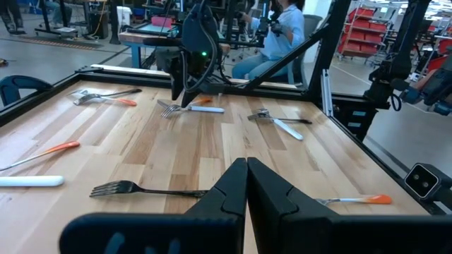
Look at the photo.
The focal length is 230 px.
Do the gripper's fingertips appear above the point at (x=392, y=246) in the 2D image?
yes
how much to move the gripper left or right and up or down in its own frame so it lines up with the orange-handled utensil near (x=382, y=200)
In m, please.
0.240 meters right, 0.178 meters down
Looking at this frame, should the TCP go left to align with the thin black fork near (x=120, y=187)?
yes
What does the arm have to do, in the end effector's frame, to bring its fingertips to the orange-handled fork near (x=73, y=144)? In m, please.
0.275 meters left, 0.102 meters down, 0.259 meters forward
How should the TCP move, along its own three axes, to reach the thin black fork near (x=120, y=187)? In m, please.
0.159 meters left, 0.128 meters down, 0.171 meters forward
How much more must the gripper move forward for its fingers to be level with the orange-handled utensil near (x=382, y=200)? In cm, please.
20.9 centimeters
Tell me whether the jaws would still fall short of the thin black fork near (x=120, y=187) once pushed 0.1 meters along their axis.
yes
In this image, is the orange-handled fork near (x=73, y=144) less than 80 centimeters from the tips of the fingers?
yes
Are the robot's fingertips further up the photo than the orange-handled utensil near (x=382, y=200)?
yes
